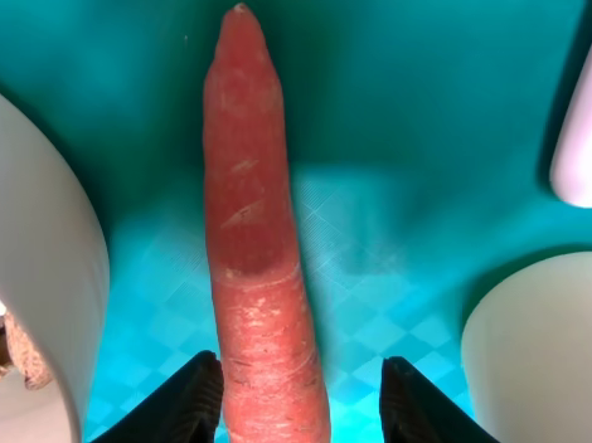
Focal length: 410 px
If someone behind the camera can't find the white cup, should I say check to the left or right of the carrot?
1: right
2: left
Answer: 1
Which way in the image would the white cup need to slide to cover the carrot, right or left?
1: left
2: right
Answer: 1
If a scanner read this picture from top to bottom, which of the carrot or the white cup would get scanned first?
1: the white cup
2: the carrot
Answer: 2
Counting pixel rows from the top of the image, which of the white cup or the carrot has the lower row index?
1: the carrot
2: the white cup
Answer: 1
